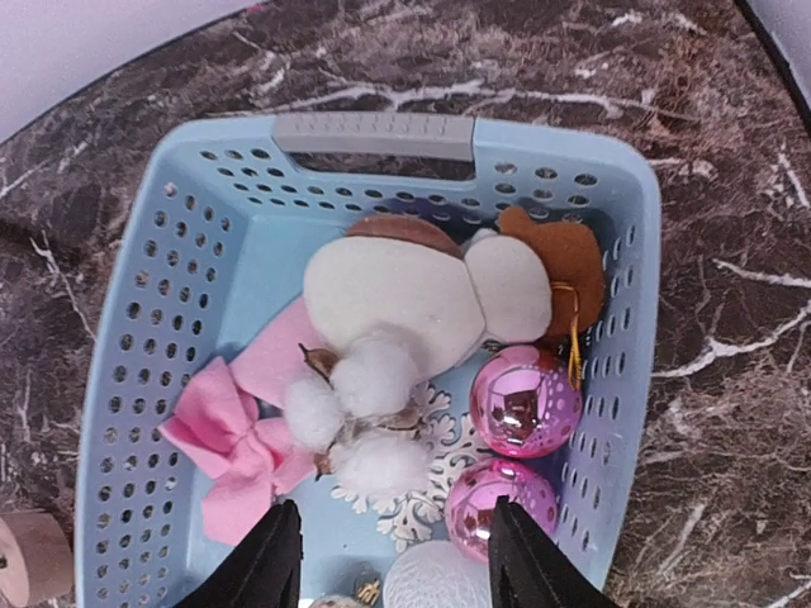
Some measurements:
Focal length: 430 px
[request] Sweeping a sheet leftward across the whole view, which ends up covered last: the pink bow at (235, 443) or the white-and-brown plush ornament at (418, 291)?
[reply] The pink bow
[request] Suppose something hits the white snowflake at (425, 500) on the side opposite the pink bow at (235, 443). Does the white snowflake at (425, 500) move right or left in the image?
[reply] Left
